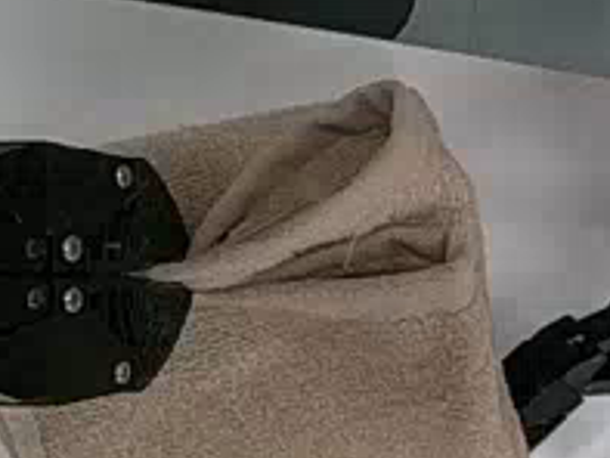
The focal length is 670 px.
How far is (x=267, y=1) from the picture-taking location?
0.715 metres

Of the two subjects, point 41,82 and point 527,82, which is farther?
point 527,82

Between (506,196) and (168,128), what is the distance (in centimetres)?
15.9

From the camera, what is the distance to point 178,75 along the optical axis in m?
0.265

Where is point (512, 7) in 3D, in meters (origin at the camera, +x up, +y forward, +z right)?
(0.393, 1.169, 0.368)

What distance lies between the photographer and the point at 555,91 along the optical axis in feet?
1.033

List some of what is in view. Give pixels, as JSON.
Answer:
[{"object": "towel", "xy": [289, 440]}]

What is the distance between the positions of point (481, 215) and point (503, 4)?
964 mm

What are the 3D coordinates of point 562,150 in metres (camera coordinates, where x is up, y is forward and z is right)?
(0.040, 0.324, 0.129)

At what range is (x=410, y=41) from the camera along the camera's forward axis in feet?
3.732

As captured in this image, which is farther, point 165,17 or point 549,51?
point 549,51

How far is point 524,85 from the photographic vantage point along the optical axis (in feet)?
1.014

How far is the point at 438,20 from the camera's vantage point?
114.0 cm

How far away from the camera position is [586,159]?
32.9cm

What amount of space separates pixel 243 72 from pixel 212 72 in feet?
0.038

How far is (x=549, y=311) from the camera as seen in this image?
34.6 cm

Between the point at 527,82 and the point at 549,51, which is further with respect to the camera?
the point at 549,51

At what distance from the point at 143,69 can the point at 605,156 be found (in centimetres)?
22.6
